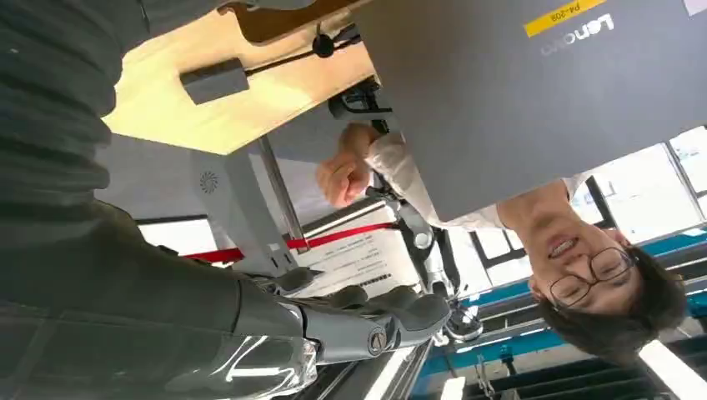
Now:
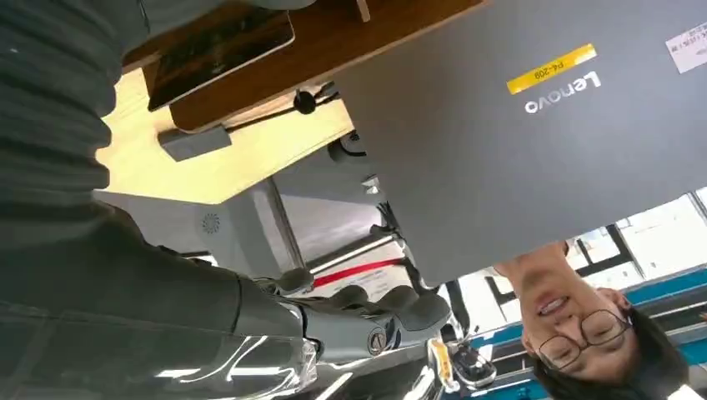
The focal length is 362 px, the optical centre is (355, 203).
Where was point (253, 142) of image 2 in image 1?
[268, 88]
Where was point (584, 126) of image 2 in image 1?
[595, 68]
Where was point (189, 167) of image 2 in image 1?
[204, 114]
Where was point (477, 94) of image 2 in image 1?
[495, 37]
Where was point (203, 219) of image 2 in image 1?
[201, 178]
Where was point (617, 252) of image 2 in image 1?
[601, 218]
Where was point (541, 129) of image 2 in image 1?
[553, 71]
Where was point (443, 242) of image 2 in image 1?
[457, 179]
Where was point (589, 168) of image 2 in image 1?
[597, 109]
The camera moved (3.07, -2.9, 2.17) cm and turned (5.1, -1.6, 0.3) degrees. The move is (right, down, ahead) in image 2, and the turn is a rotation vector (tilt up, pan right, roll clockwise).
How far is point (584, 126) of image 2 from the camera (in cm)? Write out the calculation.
Match in image 1: (595, 68)
Lens distortion: small
With the camera's turn undone = (595, 68) rotated by (-5.1, 1.6, -0.3) degrees = (602, 100)
Shift in y = 100 − 126 = -26 px
Pixels from centre = 100 − 203 = -103 px
Depth = (focal length × move down − pixels from centre × move ahead) ÷ shift = (362 × (-2.9) − (-103) × 2.17) ÷ (-26) = (-1049.8 − (-223.51)) ÷ (-26) = -826.29 ÷ (-26) = 31.8 cm
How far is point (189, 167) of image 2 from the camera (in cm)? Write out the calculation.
Match in image 1: (204, 114)
Lens distortion: small
With the camera's turn undone = (204, 114) rotated by (-5.1, 1.6, -0.3) degrees = (218, 149)
Shift in x = 218 − 189 = 29 px
Pixels from centre = 218 − 355 = -137 px
Depth = (focal length × move right − pixels from centre × move ahead) ÷ shift = (362 × 3.07 − (-137) × 2.17) ÷ 29 = (1111.34 − (-297.29)) ÷ 29 = 1408.63 ÷ 29 = 48.6 cm
